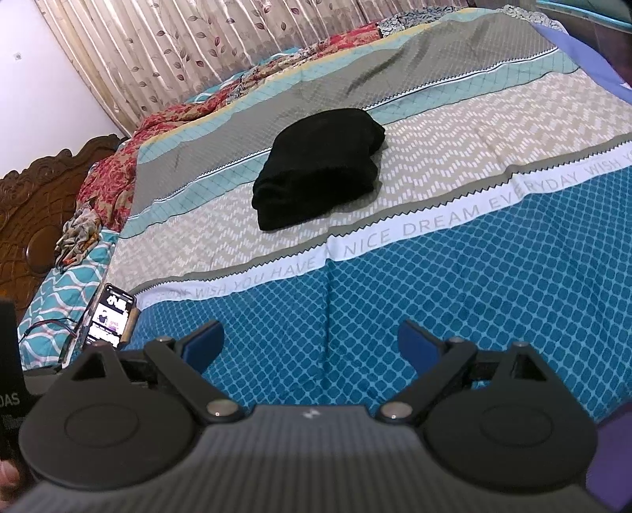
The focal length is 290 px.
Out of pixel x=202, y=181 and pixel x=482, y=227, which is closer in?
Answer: pixel x=482, y=227
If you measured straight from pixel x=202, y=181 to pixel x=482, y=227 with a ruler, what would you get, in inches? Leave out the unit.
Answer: 25.6
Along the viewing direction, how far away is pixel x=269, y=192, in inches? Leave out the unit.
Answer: 16.4
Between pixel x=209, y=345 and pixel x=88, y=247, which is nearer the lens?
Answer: pixel x=209, y=345
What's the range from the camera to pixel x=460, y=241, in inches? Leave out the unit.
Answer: 10.3
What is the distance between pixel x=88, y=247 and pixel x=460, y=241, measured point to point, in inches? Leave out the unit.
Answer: 39.1
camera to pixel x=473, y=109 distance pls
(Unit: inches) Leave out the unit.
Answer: 15.9
